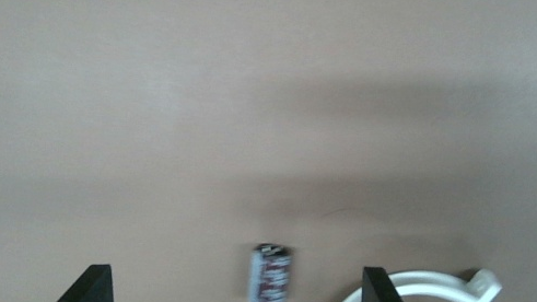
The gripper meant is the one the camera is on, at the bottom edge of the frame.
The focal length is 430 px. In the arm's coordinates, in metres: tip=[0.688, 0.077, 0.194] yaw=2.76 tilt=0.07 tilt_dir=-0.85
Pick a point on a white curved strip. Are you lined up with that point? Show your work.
White curved strip: pixel (475, 293)
Spot straight below the gripper: (267, 189)
Offset right in the picture ≈ 0.168 m
Offset up in the picture ≈ -0.082 m
Picture right, in the arm's axes = (cos(yaw), sin(yaw)) = (cos(2.76), sin(2.76)) = (-0.928, 0.372)
Picture up, in the arm's axes = (-sin(yaw), cos(yaw)) = (-0.372, -0.928)
Move = offset right × picture right + offset up × picture up = 0.168 × (-0.928, 0.372) + (-0.082) × (-0.372, -0.928) = (-0.125, 0.139) m
Target = tip + move = (0.688, 0.077) + (-0.125, 0.139) = (0.563, 0.216) m
Distance to move = √((-0.125)² + 0.139²) = 0.187 m
Lined up (within 0.02 m)? 0.187 ≥ 0.02, so no
